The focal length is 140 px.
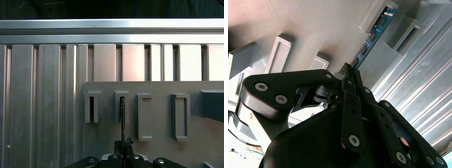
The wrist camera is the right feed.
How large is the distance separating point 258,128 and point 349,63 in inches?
5.15

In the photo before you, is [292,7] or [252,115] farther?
[292,7]

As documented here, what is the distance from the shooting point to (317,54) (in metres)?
0.172

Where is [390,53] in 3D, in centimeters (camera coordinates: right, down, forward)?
(6.4, -3.7, 17.3)

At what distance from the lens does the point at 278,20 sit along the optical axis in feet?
0.496

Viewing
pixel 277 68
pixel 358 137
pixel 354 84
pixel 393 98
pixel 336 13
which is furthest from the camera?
pixel 393 98

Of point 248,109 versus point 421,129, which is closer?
point 248,109

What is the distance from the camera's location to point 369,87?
7.82 inches

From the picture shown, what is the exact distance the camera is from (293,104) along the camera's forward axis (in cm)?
7.6

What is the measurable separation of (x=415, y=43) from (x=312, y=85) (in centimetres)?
14.6

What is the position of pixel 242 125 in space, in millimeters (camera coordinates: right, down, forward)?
(-57, 25, 81)

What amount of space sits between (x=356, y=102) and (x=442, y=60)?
0.525 feet

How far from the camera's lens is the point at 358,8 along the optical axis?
0.481 ft

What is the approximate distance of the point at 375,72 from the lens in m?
0.186

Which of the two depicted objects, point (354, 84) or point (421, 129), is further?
point (421, 129)

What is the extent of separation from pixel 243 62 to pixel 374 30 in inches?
5.91

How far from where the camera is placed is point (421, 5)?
5.83 inches

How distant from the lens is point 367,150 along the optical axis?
0.238 ft

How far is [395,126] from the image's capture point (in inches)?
4.06

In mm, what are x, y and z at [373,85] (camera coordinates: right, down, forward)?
(48, 4, 198)

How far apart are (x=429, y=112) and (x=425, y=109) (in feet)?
0.039

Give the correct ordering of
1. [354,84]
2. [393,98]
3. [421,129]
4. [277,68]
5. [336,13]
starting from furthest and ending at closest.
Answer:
[421,129]
[393,98]
[277,68]
[336,13]
[354,84]

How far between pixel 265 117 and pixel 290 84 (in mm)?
25
